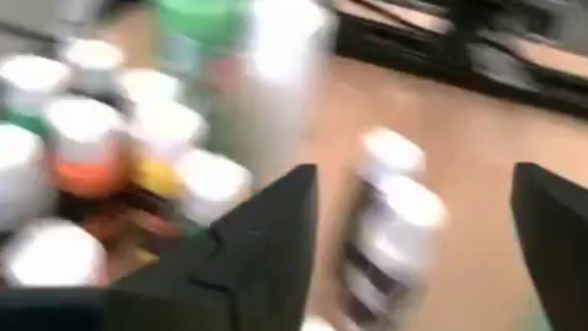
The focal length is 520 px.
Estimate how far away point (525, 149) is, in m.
0.490
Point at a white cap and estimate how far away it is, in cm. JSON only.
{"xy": [215, 179], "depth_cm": 23.4}
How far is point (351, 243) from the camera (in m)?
0.293
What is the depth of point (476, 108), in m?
0.535
